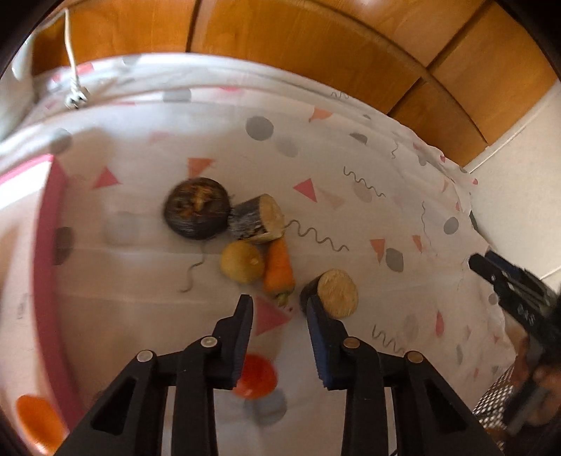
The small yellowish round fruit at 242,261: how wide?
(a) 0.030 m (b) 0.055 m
a
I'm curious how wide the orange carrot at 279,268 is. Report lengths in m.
0.020 m
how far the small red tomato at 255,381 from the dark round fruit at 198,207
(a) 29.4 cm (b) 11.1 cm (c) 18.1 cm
b
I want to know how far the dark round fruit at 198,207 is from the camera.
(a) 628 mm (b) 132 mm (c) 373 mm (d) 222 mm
b
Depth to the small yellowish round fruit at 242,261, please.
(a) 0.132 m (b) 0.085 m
a
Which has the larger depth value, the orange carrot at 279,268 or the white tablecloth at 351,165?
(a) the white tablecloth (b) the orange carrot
a
